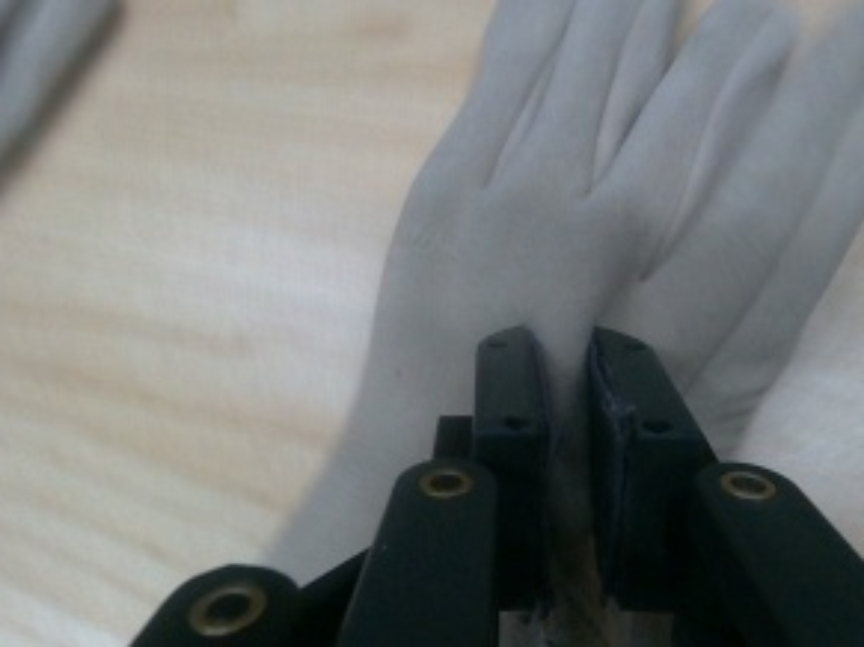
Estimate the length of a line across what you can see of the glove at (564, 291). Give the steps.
Actual size: about 7.7 cm
Edge pixels: (400, 227), (776, 374)
Apparent size = sqrt((776 - 400)^2 + (374 - 227)^2) = 404 px
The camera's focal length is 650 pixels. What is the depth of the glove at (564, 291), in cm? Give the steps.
Distance from the camera = focal length * actual size / apparent size = 650 * 7.7 / 404 = 12.4 cm
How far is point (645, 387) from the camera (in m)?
0.084
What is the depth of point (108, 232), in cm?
15.2
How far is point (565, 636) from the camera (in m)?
0.087
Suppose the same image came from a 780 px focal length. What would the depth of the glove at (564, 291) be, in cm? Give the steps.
Distance from the camera = focal length * actual size / apparent size = 780 * 7.7 / 404 = 14.9 cm
